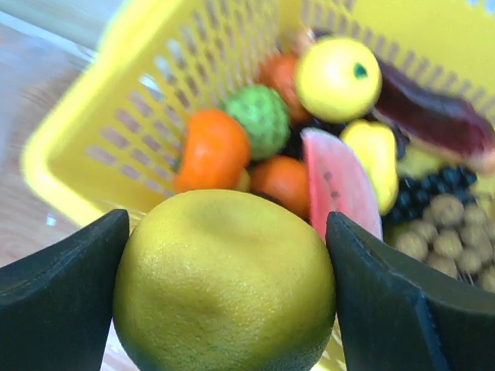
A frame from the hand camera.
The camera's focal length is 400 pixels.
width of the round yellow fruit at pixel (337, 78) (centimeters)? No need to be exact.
8
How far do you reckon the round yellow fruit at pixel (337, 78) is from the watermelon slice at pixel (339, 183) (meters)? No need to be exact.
0.10
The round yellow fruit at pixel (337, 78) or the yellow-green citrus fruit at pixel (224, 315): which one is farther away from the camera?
round yellow fruit
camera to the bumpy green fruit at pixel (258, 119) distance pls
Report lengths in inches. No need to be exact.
15
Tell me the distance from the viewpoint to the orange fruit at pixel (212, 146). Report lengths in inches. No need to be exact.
13
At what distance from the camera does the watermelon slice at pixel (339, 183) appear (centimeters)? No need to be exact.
33
